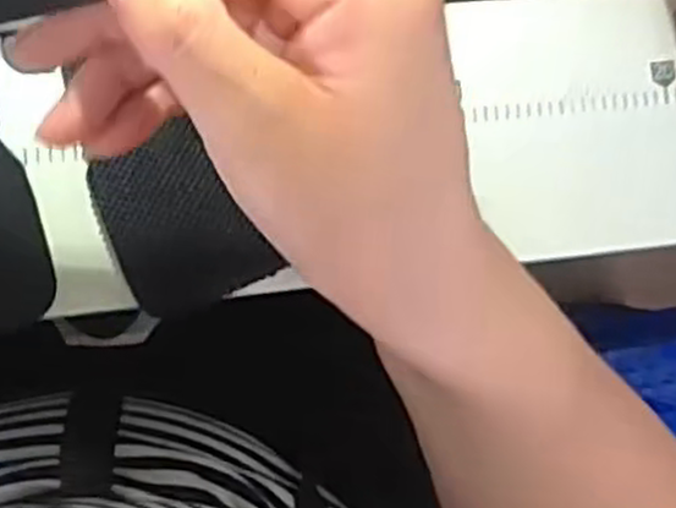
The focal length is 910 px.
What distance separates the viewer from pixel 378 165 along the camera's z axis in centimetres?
20.1

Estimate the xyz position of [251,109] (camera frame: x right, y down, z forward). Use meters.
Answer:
(-0.019, -0.032, 0.196)

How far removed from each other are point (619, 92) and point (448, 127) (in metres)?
0.239

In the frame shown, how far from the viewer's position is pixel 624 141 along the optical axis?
0.428m

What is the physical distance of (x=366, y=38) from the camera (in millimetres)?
194

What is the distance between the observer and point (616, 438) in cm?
30.7

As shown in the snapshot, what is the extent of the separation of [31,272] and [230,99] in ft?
0.593

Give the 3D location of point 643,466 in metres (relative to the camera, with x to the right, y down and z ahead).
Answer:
(0.096, 0.068, 0.323)

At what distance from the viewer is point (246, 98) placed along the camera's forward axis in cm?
19.5

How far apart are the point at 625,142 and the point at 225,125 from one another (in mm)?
275

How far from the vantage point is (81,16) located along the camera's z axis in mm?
212

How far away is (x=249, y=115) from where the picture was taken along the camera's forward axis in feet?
0.644

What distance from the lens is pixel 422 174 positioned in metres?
0.208

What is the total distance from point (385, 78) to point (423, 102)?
12 mm

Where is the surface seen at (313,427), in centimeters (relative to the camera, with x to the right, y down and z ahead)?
(-1.5, 8.9, 48.7)

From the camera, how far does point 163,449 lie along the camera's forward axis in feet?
1.411

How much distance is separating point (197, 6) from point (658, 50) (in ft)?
0.947
